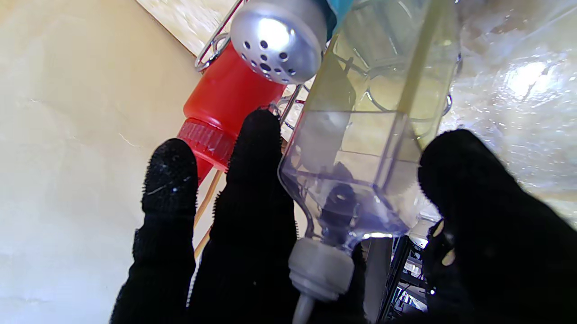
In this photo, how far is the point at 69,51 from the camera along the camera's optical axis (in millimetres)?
242

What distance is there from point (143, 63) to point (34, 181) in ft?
0.552

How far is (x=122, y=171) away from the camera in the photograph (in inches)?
11.60

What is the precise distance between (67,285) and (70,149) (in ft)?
0.504

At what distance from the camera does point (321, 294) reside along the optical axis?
6.8 cm

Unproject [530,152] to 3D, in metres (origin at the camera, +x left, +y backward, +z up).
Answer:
(-0.227, -0.218, 0.007)

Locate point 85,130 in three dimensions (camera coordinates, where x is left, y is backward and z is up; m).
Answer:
(0.204, -0.261, 0.032)

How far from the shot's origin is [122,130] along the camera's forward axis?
0.943 ft

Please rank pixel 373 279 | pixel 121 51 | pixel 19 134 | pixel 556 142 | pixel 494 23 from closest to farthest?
pixel 494 23
pixel 556 142
pixel 19 134
pixel 121 51
pixel 373 279

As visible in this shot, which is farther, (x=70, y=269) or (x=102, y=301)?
(x=102, y=301)

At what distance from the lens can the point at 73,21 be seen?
9.55 inches

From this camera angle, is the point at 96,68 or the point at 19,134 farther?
the point at 96,68

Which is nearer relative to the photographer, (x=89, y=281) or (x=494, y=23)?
(x=494, y=23)

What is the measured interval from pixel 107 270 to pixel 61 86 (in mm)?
216

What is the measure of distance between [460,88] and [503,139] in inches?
3.01

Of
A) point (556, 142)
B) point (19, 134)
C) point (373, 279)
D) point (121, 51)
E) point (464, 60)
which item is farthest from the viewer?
point (373, 279)

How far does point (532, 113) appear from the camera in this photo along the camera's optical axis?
18.0 centimetres

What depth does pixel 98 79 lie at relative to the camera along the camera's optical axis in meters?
0.264

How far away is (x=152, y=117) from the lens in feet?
1.021

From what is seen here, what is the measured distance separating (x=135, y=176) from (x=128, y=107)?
0.273ft

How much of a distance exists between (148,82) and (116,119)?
6.0cm

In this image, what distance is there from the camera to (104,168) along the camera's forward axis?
0.279m

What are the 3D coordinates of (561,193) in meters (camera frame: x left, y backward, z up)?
(-0.294, -0.249, -0.034)
